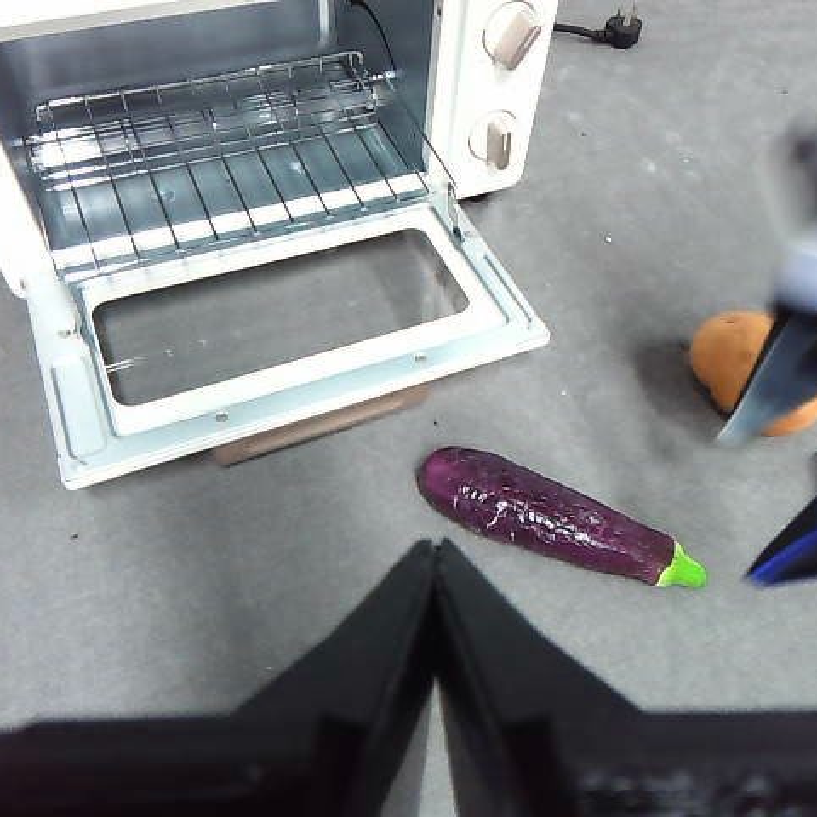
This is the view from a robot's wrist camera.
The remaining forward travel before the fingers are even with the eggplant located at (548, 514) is 28 cm.
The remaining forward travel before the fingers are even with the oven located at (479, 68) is 43 cm.
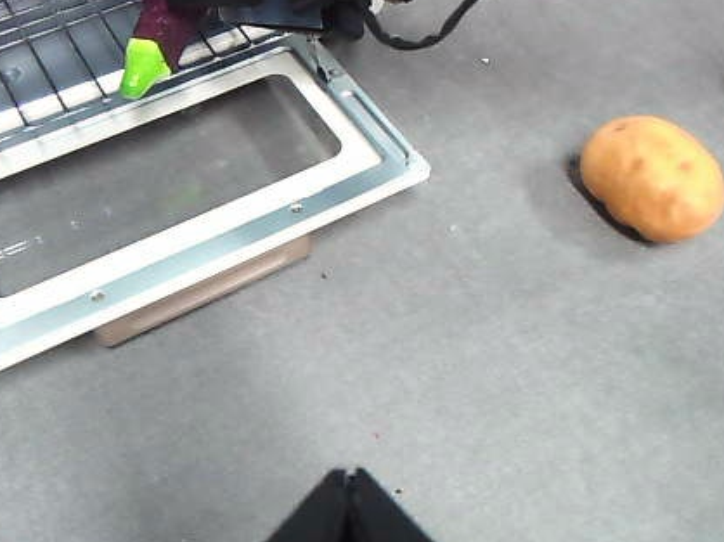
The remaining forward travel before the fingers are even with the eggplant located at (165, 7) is 39 cm.
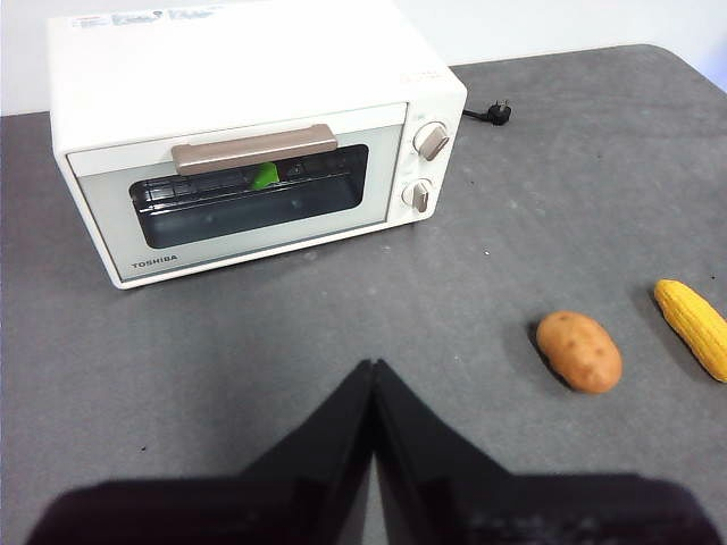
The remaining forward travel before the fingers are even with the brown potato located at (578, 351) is 34 cm.
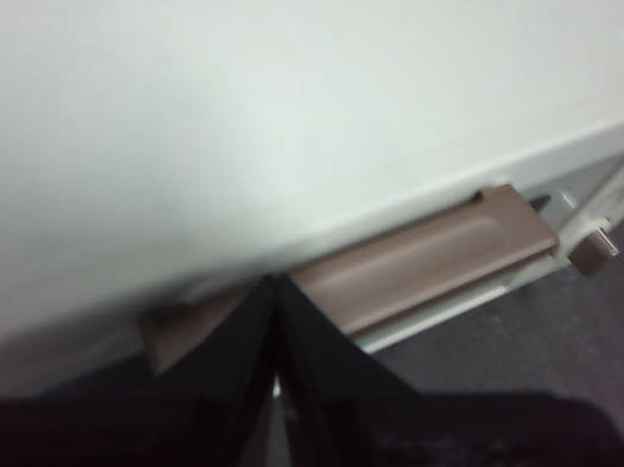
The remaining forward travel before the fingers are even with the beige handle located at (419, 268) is 4 cm.
